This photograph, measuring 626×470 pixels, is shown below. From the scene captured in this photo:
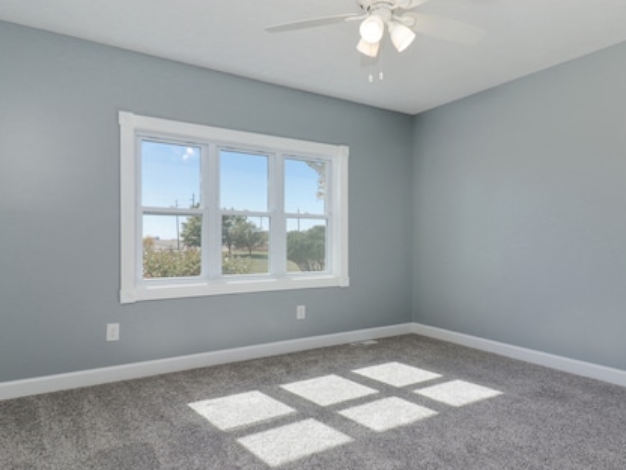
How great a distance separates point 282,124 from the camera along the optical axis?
4.19 meters

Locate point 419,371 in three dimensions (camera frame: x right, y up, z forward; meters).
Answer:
(0.85, -1.09, 3.40)

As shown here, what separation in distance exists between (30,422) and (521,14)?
12.4ft

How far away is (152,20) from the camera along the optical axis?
3054mm

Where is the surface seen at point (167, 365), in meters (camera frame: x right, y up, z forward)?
(-1.12, -1.03, 3.56)

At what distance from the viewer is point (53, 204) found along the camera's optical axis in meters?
3.26

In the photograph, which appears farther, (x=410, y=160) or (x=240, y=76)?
(x=410, y=160)

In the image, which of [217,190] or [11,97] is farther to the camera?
[217,190]

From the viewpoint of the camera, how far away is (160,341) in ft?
11.7

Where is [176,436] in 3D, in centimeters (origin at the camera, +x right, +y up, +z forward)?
(-72, -108, 240)

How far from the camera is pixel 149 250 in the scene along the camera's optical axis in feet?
12.1

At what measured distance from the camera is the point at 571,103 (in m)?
3.37

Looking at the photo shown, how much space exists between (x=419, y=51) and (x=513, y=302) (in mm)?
2238

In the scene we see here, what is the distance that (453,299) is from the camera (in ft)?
14.4

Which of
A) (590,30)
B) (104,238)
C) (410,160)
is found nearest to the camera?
(590,30)

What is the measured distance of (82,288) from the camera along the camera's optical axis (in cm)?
332

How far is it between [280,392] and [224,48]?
98.6 inches

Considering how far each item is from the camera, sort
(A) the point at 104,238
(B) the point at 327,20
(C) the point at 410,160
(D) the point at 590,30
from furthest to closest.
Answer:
1. (C) the point at 410,160
2. (A) the point at 104,238
3. (D) the point at 590,30
4. (B) the point at 327,20

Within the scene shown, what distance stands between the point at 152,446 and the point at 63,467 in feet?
1.23

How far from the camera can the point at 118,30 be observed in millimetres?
3226

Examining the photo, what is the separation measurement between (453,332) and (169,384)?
2.69 metres

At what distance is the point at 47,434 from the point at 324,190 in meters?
3.03

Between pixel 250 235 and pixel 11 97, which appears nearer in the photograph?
pixel 11 97
